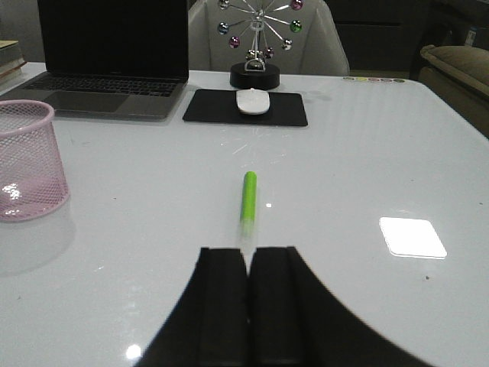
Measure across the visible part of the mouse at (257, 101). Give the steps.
Real size ≈ 5.8 cm
Endpoints: (236, 101), (270, 101)
Apparent size = 270 − 236 = 34 px
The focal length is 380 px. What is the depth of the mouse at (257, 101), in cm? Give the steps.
Distance = focal length × real size ÷ apparent size = 380 × 5.8 ÷ 34 = 64.8 cm
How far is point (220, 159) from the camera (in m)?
0.51
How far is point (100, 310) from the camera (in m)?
0.30
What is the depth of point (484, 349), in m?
0.28
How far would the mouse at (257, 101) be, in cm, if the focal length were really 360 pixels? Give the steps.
Distance = focal length × real size ÷ apparent size = 360 × 5.8 ÷ 34 = 61.4 cm
